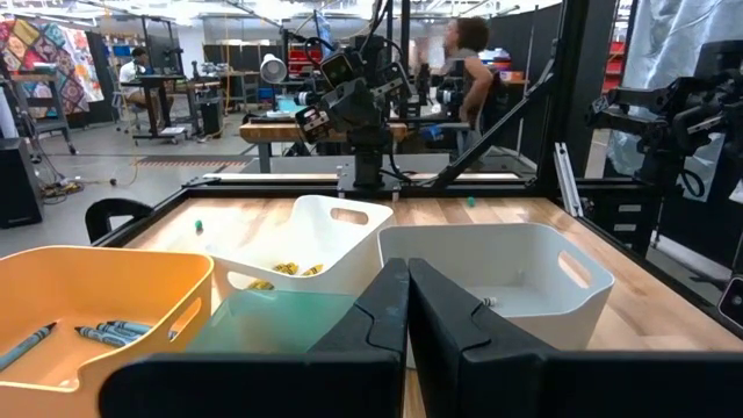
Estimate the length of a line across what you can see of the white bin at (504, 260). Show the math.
Actual size ≈ 18.0 cm
Edges: (430, 226), (601, 311)
Apparent size = √((601 − 430)² + (311 − 226)²) = 191 px
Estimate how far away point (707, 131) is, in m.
0.648
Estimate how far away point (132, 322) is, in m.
0.378
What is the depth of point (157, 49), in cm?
475.9
